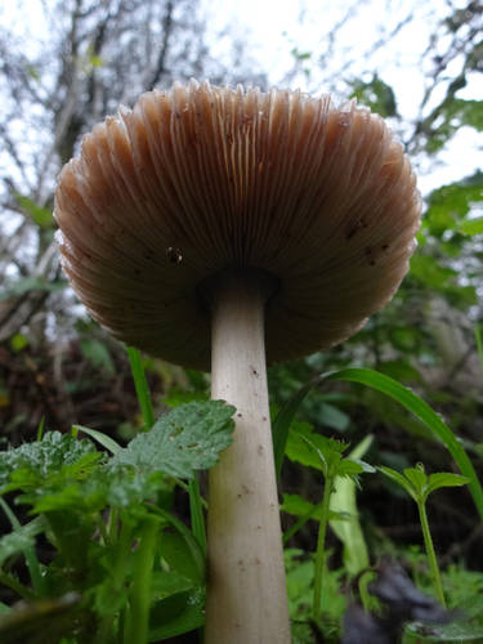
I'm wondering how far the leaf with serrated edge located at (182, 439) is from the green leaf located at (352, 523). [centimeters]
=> approx. 15.4 centimeters
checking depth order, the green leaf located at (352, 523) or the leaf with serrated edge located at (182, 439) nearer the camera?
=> the leaf with serrated edge
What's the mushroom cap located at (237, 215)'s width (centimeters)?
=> approx. 10.3 centimeters
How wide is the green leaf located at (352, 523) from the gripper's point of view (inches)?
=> approx. 0.5 inches
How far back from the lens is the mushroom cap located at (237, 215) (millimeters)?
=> approx. 167 millimeters
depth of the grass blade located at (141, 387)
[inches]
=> approx. 7.1 inches
